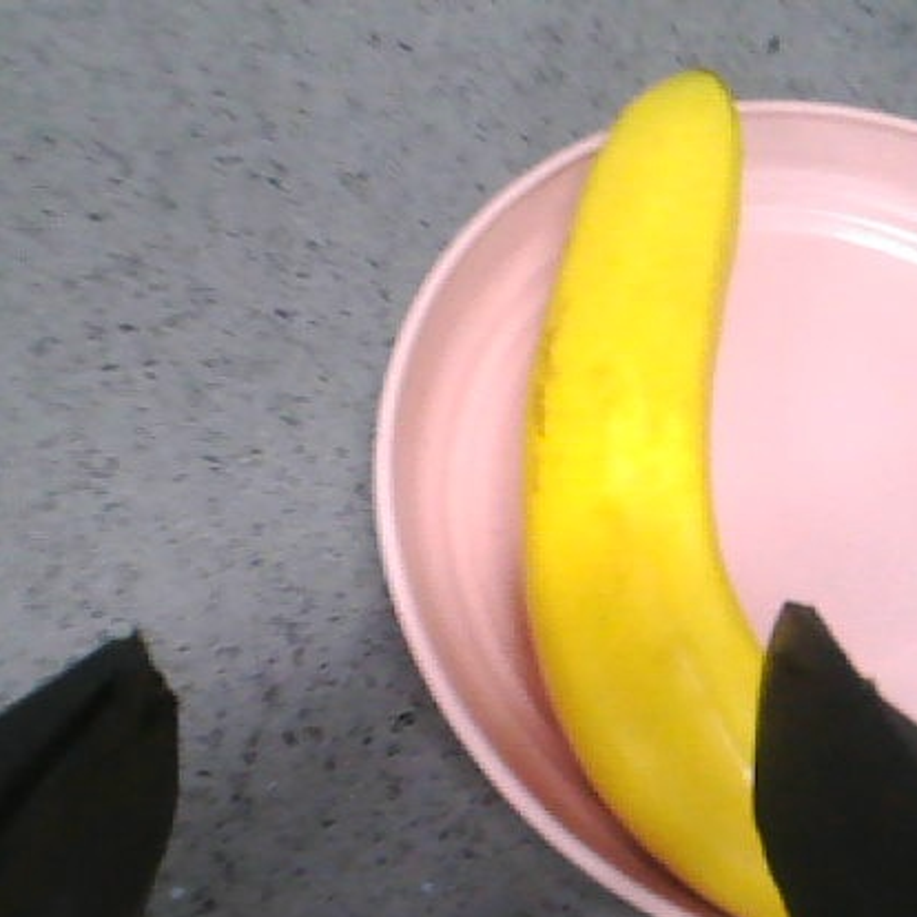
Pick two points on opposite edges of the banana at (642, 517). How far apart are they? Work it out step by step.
Real span ≈ 16.1 cm
Opposite edges: (617, 123), (665, 868)
Span in pixels = sqrt((665 - 617)^2 + (868 - 123)^2) = 747 px
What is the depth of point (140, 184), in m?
0.280
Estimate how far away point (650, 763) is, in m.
0.192
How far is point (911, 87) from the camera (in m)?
0.315
